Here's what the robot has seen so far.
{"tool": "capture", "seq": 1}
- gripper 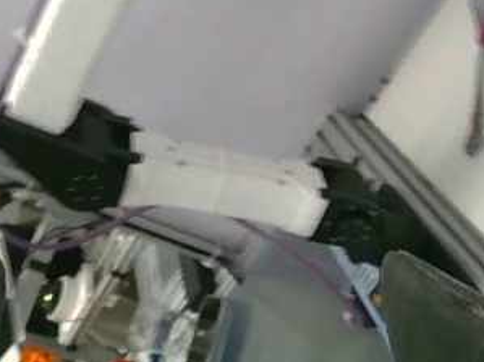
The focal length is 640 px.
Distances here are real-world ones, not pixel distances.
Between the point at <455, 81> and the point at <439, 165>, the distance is 0.104 m.
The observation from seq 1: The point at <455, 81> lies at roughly 0.744 m from the camera.
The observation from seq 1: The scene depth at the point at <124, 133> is 0.589 m.
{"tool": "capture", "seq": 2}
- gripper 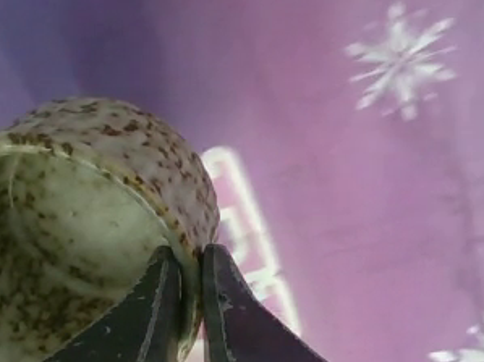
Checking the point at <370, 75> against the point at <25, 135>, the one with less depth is the point at <25, 135>.
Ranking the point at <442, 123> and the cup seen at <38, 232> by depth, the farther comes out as the point at <442, 123>.
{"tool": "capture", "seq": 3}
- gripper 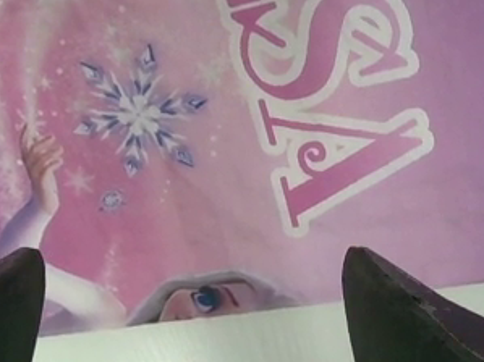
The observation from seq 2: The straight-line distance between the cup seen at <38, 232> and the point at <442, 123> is 0.128 m.
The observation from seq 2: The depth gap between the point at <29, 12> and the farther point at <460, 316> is 0.076 m.
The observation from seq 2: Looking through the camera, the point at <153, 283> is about 0.116 m away.
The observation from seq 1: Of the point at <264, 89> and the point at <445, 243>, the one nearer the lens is the point at <445, 243>.
